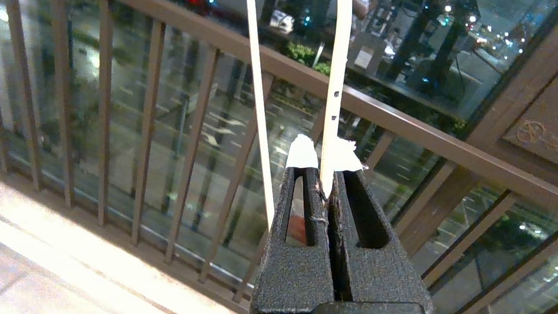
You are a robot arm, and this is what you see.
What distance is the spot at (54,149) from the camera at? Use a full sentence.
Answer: From the viewpoint of this photo, the spot at (54,149) is 102.1 cm away.
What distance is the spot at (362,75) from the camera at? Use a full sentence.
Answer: From the viewpoint of this photo, the spot at (362,75) is 56.3 cm away.
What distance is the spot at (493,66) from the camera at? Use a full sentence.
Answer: From the viewpoint of this photo, the spot at (493,66) is 48.2 cm away.
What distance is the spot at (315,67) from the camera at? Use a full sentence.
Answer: From the viewpoint of this photo, the spot at (315,67) is 58.0 cm away.
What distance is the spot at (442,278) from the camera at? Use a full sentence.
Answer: From the viewpoint of this photo, the spot at (442,278) is 71.7 cm away.
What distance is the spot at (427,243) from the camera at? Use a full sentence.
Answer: From the viewpoint of this photo, the spot at (427,243) is 69.1 cm away.
